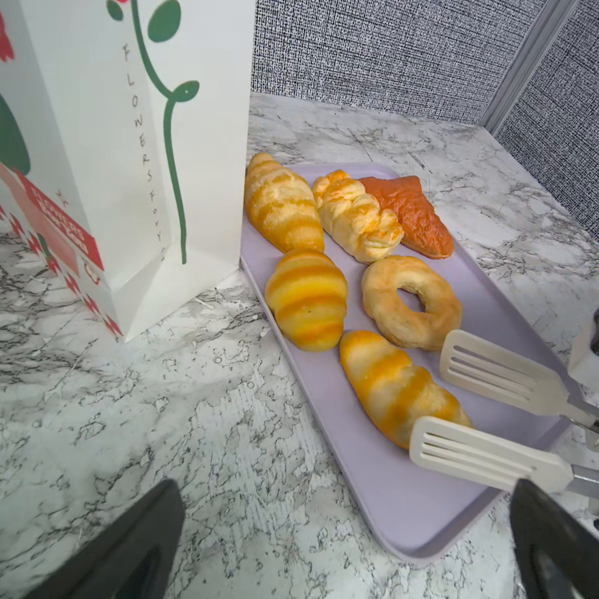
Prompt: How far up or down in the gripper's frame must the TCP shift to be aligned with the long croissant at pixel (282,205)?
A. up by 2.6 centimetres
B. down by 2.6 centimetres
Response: A

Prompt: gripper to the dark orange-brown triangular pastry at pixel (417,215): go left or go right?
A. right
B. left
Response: A

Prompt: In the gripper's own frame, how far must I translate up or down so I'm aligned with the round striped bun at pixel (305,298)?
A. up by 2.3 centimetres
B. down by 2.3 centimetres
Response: B

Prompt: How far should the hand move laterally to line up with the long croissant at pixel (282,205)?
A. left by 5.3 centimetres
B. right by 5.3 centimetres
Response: A

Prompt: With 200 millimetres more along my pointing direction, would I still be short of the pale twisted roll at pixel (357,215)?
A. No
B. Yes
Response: B

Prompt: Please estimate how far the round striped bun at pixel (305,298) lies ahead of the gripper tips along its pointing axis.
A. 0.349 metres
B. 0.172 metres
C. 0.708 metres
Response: B

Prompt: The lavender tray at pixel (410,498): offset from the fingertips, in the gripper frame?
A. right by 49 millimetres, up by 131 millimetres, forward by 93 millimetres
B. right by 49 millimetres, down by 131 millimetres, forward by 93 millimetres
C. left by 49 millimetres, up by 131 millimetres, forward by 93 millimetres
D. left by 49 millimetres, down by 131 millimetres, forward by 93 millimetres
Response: B

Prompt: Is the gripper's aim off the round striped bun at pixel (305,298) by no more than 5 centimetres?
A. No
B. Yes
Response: B

